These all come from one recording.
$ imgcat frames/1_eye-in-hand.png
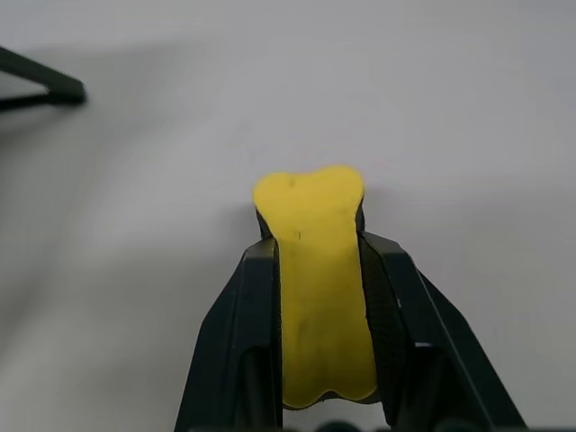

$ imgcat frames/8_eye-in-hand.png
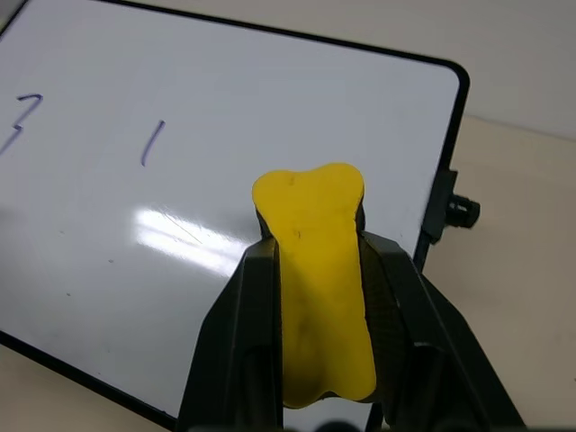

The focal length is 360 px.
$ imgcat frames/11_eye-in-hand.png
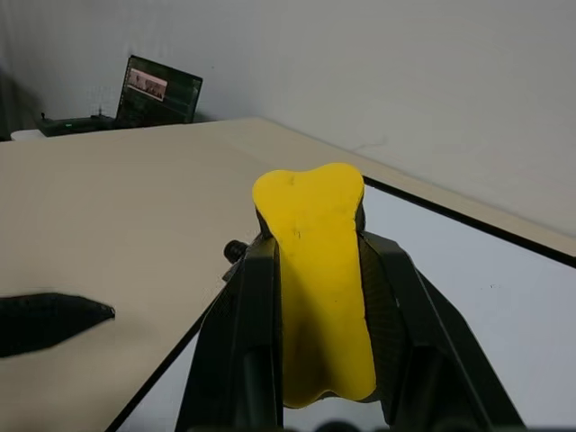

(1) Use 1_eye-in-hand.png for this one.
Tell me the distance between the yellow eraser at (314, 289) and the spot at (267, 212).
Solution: ~2.8 cm
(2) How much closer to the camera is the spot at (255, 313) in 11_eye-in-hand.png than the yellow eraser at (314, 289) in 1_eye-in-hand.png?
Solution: 2.4 cm
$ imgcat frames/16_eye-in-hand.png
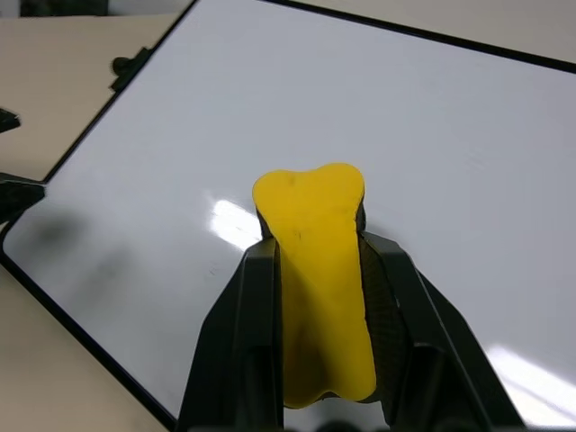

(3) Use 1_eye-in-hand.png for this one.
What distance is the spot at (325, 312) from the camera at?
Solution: ~8.6 cm
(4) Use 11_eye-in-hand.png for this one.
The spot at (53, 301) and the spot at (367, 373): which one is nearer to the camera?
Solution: the spot at (367, 373)
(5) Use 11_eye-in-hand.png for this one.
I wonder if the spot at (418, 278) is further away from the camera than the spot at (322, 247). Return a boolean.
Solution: false
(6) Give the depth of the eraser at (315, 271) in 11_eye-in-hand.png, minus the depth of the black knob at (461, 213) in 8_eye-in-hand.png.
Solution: -6.3 cm
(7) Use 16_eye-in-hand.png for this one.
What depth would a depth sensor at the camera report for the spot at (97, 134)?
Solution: ~17.4 cm
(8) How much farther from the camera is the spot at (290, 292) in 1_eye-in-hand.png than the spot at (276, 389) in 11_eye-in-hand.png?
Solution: 2.4 cm
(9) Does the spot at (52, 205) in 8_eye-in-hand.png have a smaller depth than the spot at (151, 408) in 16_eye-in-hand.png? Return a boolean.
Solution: false
